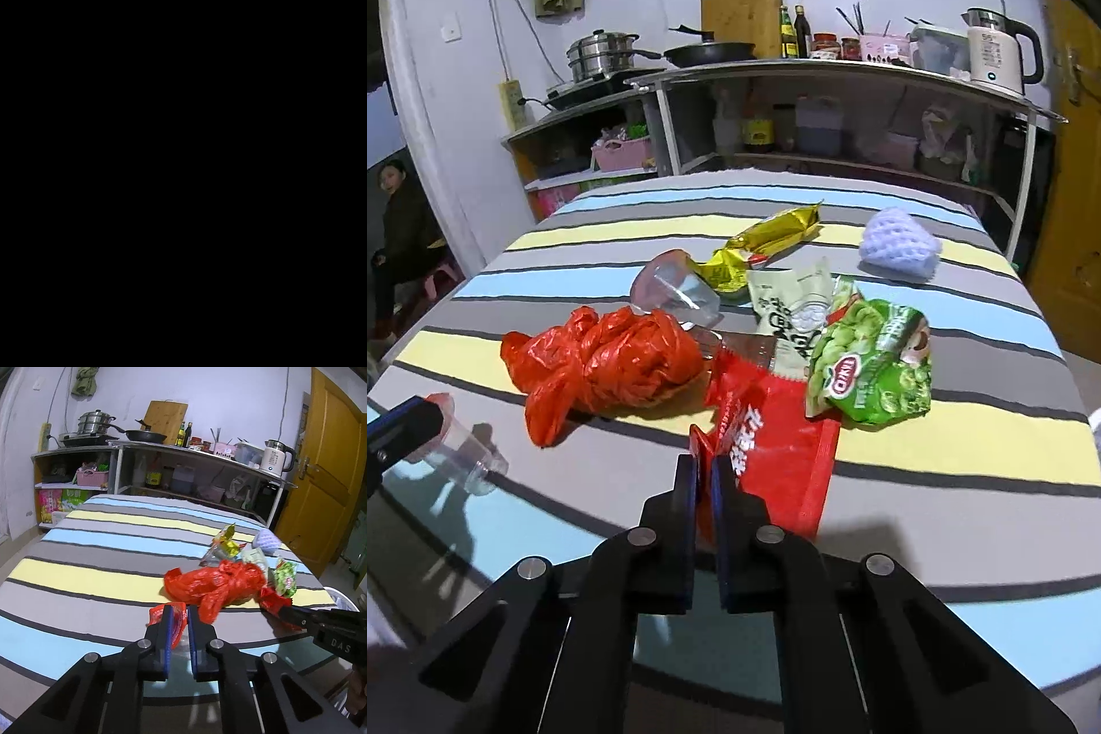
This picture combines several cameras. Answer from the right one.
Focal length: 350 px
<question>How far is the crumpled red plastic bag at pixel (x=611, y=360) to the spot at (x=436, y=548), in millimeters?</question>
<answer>Approximately 142mm.</answer>
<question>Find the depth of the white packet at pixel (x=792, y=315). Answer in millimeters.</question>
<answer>I'd estimate 206mm.</answer>
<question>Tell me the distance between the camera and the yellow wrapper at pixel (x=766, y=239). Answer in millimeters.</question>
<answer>Roughly 257mm from the viewpoint.</answer>
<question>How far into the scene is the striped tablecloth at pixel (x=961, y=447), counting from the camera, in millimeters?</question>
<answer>It's roughly 143mm from the lens.</answer>
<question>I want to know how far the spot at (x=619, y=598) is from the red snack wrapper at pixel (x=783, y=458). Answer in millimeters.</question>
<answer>Close to 101mm.</answer>
